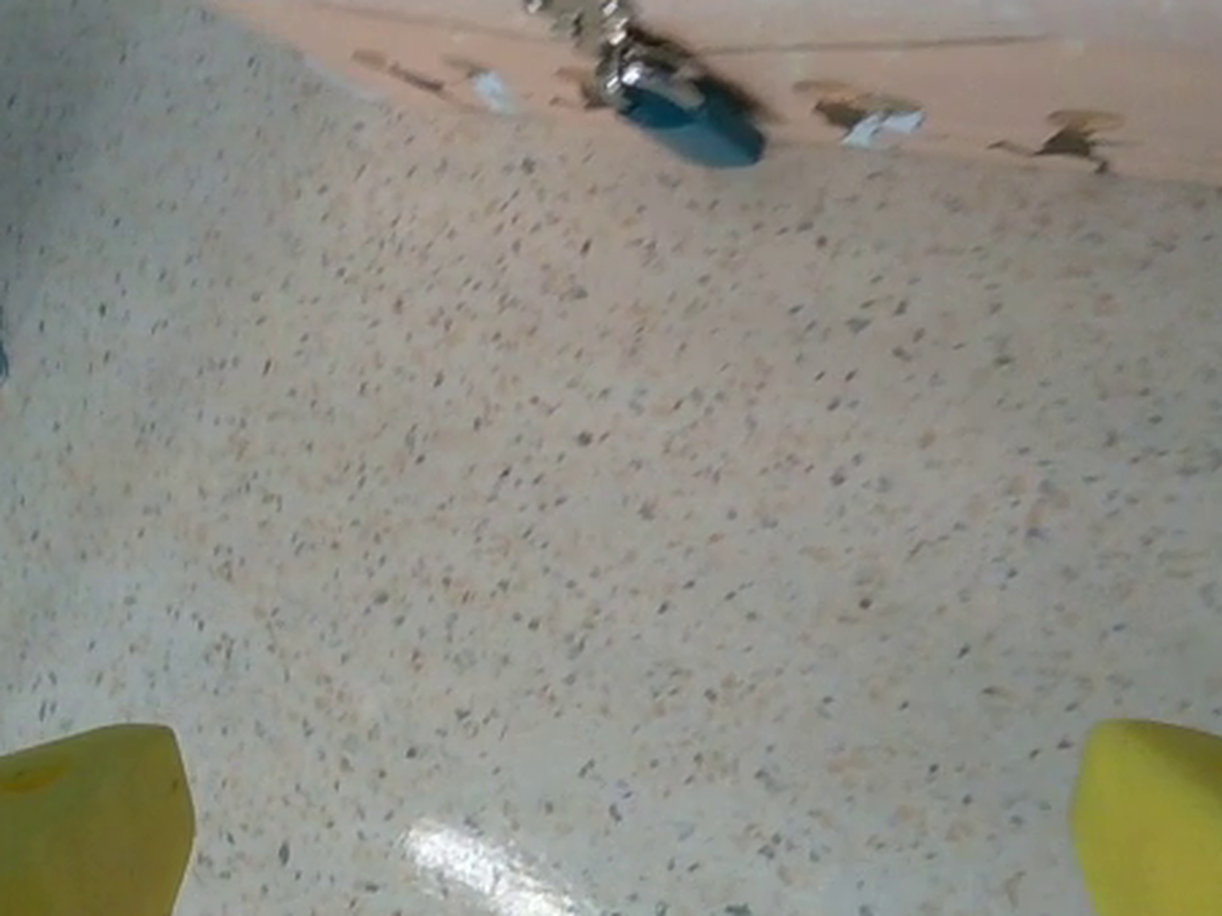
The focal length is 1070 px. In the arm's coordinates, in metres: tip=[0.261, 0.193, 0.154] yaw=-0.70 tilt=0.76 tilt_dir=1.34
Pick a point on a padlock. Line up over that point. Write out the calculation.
Padlock: pixel (676, 109)
Going straight down, the gripper lands at: (899, 670)
Gap right in the picture ≈ -0.031 m
Gap up in the picture ≈ 0.113 m
Picture right, in the arm's axes = (cos(yaw), sin(yaw)) = (cos(-0.70), sin(-0.70)) = (0.765, -0.644)
Picture up, in the arm's axes = (-sin(yaw), cos(yaw)) = (0.644, 0.765)
Move = gap right · picture right + gap up · picture up = -0.031 · (0.765, -0.644) + 0.113 · (0.644, 0.765) = (0.049, 0.106) m
Goal = tip + move = (0.261, 0.193) + (0.049, 0.106) = (0.310, 0.299) m
Length of the move = √(0.049² + 0.106²) = 0.117 m
Lined up already (within 0.02 m)? 0.117 ≥ 0.02, so no
